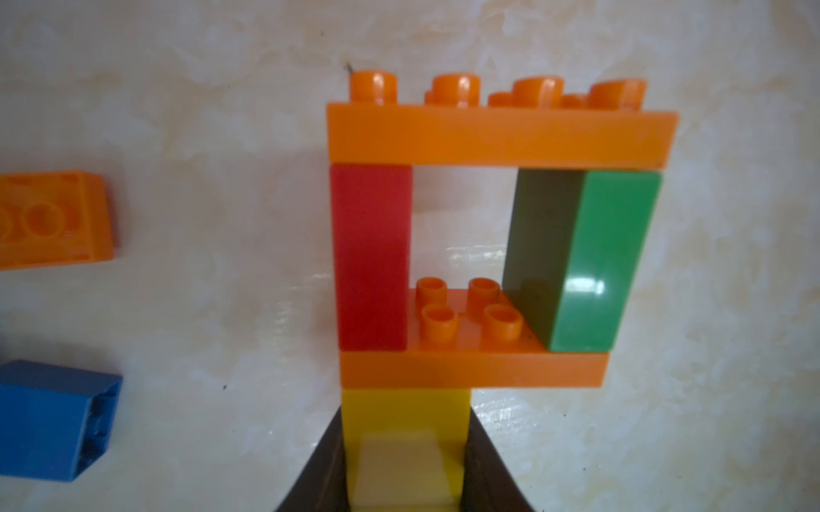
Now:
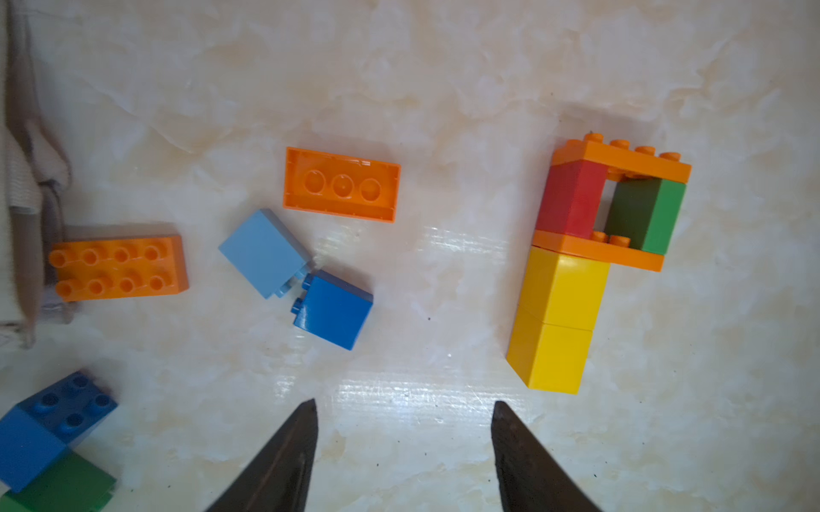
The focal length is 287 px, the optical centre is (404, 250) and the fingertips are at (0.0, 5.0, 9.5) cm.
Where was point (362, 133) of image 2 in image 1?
[39, 139]
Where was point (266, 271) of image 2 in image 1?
out of view
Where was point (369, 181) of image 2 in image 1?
[37, 206]
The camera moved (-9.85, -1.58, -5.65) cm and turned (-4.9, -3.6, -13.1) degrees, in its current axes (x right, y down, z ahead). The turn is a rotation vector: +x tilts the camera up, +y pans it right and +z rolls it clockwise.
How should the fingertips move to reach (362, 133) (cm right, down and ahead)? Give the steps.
Match in image 1: (39, 139)
Lens distortion: small
Corrected for the turn = (39, 139) rotated by (4.9, 3.6, 13.1) degrees = (102, 42)
Parallax in x = 102 − 362 = -260 px
Pixels from centre = 102 − 404 = -302 px
Depth = (focal length × move right − pixels from centre × move ahead) / parallax = (287 × (-9.85) − (-302) × (-5.65)) / (-260) = (-2826.95 − 1706.3) / (-260) = -4533.25 / (-260) = 17.4 cm
Right of the camera ≈ -2.6 cm
Down from the camera ≈ -6.7 cm
From the fingertips = (right, down, depth) − fingertips = (-2.6, -6.7, 17.4) − (0.0, 5.0, 9.5) = (-2.6, -11.7, 7.9) cm
Between the fingers? no
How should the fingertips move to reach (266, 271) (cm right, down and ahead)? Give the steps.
Match in image 1: out of view, so can't triangulate
Depth by eye ≈ 16.5 cm
Right of the camera = (x − centre x) × depth / focal length = (266 − 404) × 16.5 / 287 = -7.9 cm
Down from the camera = (y − centre y) × depth / focal length = (271 − 250) × 16.5 / 287 = 1.2 cm
From the fingertips = (right, down, depth) − fingertips = (-7.9, 1.2, 16.5) − (0.0, 5.0, 9.5) = (-7.9, -3.8, 7.0) cm
Between the fingers? no
